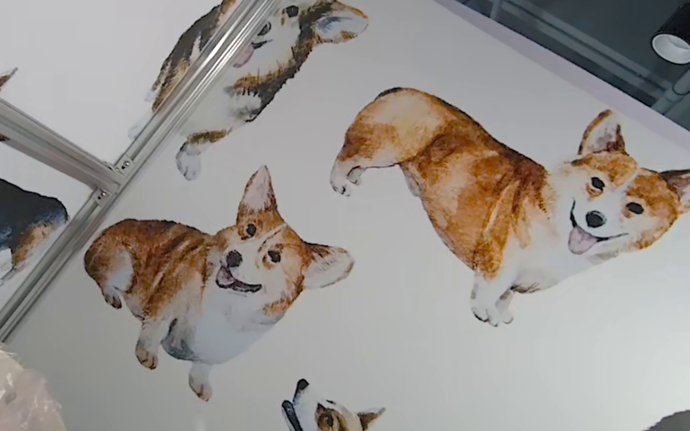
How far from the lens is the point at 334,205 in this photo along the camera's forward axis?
0.842 meters

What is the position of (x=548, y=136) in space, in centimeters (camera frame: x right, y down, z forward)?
(25.0, -9.8, 83.2)

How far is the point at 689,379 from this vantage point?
75.1 cm

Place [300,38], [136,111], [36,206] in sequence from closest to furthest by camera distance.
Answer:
[36,206] < [136,111] < [300,38]

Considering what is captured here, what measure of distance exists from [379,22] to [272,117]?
209 millimetres

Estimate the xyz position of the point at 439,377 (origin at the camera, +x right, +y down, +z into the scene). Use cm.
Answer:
(11.0, 19.5, 77.8)

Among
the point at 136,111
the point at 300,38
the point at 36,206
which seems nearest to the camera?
the point at 36,206

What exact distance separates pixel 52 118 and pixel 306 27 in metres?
0.425

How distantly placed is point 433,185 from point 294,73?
26.8 cm

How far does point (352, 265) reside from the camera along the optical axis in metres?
0.821

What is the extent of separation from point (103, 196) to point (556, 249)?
0.656 m

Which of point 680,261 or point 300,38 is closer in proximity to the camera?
point 680,261

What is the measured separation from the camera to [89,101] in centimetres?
72.6

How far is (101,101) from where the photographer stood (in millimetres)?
746

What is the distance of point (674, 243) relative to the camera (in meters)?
0.787

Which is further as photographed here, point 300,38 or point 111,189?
point 300,38

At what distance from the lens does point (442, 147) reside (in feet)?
2.772

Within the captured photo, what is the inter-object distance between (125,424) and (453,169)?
1.960ft

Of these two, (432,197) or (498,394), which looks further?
(432,197)

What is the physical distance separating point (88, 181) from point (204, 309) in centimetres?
26.8

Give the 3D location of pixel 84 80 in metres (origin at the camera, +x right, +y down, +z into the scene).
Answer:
(-0.353, -0.174, 0.696)

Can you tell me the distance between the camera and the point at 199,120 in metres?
0.895

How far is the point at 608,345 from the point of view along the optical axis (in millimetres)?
769
